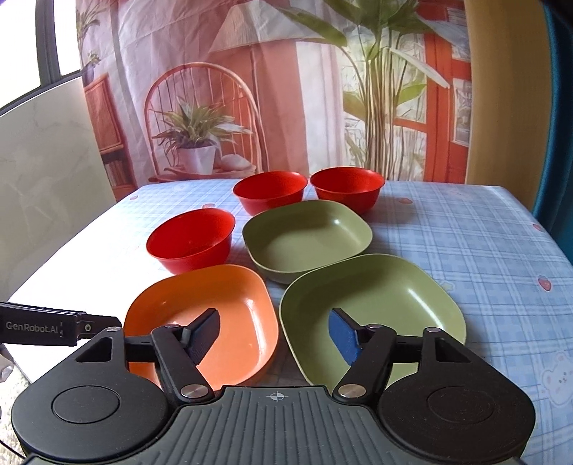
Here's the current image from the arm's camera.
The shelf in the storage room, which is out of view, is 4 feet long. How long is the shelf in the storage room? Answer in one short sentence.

The shelf in the storage room is 4 feet long.

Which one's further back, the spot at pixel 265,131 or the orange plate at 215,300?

The spot at pixel 265,131

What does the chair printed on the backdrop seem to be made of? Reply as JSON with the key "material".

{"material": "wicker or wood"}

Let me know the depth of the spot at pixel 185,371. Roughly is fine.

7 centimetres

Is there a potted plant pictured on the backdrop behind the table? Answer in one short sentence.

Yes, a potted plant is pictured on the backdrop.

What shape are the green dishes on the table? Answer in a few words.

Oval, with raised sides

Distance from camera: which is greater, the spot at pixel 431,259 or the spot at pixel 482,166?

The spot at pixel 482,166

